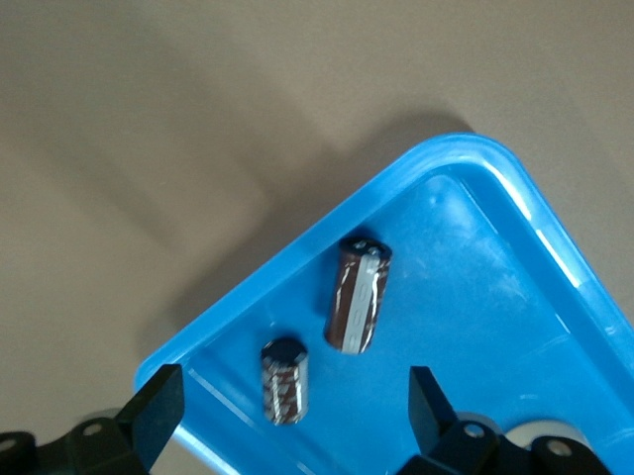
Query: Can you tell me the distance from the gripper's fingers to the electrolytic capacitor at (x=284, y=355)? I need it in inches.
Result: The fingertips are 2.7 in from the electrolytic capacitor at (x=284, y=355).
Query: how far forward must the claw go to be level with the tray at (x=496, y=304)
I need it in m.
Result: Estimated 0.070 m.
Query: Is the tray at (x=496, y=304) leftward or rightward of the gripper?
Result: Pretty sure it's right.
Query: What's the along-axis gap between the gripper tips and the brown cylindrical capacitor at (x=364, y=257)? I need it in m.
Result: Roughly 0.036 m.
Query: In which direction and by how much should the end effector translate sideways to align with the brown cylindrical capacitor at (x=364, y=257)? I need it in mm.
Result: 33 mm right or so.
